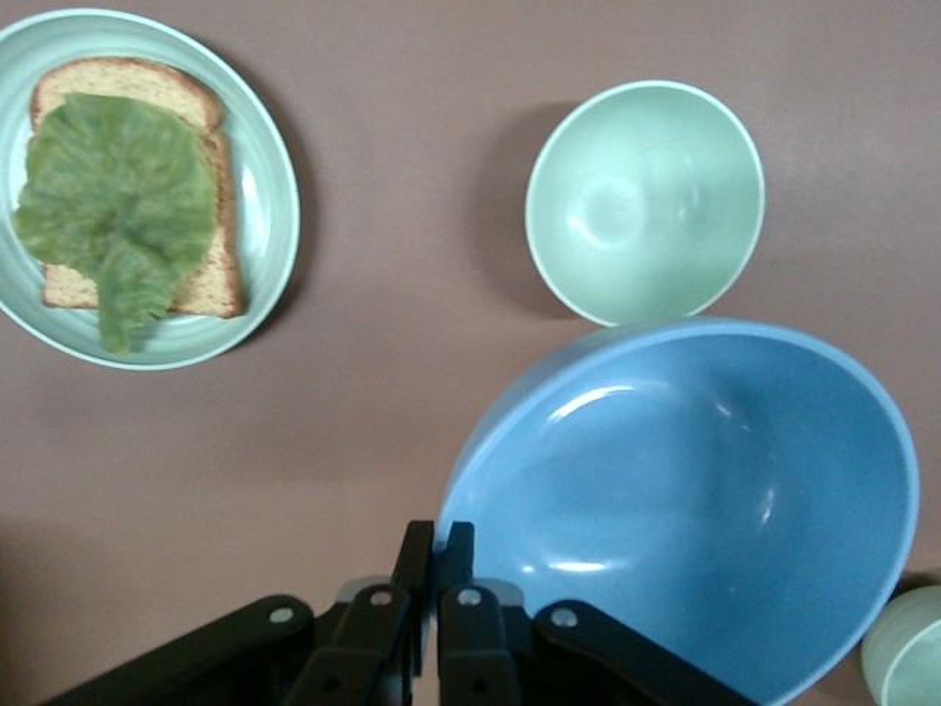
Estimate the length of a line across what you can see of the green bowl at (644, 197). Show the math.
Real size: about 13.4 cm
Edge pixels: (526, 218), (763, 184)
Apparent size = sqrt((763 - 526)^2 + (218 - 184)^2) = 239 px
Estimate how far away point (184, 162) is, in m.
0.32
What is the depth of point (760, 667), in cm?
17.6
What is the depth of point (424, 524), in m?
0.16
